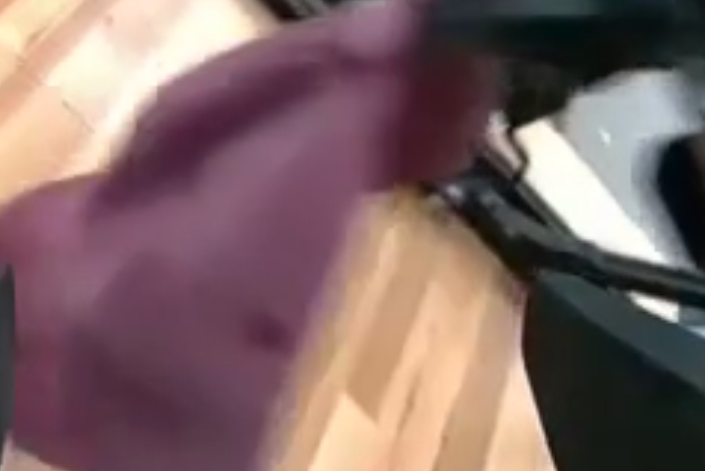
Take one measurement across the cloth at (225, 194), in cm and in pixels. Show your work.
Physical size ~ 14.4 cm
Endpoints: (67, 466), (330, 16)
Apparent size = sqrt((330 - 67)**2 + (466 - 16)**2) = 521 px
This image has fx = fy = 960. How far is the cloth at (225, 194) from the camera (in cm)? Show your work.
Distance from the camera = focal length * physical size / apparent size = 960 * 14.4 / 521 = 26.5 cm
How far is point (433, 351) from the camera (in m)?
0.682
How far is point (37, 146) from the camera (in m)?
0.537
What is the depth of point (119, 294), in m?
0.250
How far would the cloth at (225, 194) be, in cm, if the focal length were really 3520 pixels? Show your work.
Distance from the camera = focal length * physical size / apparent size = 3520 * 14.4 / 521 = 97.3 cm
